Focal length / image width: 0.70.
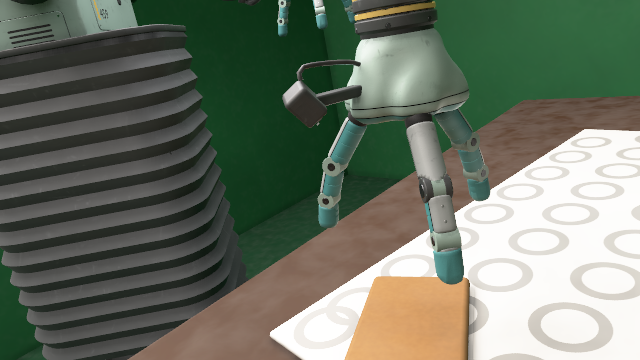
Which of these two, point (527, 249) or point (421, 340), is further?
point (527, 249)

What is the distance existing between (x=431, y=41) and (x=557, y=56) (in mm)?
2115

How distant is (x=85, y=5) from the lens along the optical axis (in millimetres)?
738

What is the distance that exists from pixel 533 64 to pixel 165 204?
6.500ft

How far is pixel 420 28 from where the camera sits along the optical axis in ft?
1.021

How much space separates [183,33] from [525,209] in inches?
28.64

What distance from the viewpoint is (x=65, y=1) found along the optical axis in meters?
0.709

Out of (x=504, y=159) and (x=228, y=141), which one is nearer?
(x=504, y=159)

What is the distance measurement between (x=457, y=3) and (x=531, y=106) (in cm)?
135.9

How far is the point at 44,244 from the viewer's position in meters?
0.813

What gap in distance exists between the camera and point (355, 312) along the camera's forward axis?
45.8cm

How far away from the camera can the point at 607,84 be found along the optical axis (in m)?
2.007

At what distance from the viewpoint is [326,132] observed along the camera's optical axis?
3.035m

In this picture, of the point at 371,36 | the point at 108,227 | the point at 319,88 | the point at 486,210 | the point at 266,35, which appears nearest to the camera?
the point at 371,36

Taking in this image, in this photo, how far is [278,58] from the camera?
267.2 centimetres

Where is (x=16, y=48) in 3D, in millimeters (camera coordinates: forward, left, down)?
(704, 472, -204)

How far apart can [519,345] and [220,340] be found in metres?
0.285

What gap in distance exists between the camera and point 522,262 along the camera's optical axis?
19.21 inches

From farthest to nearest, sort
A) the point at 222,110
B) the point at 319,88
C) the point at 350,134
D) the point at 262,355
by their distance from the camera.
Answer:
1. the point at 319,88
2. the point at 222,110
3. the point at 262,355
4. the point at 350,134

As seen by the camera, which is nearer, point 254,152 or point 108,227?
point 108,227

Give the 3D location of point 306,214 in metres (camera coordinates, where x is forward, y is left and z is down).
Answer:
(2.675, 0.080, 0.204)

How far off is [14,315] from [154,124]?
1497 mm

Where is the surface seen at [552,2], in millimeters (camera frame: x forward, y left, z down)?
(2035, -1044, -797)
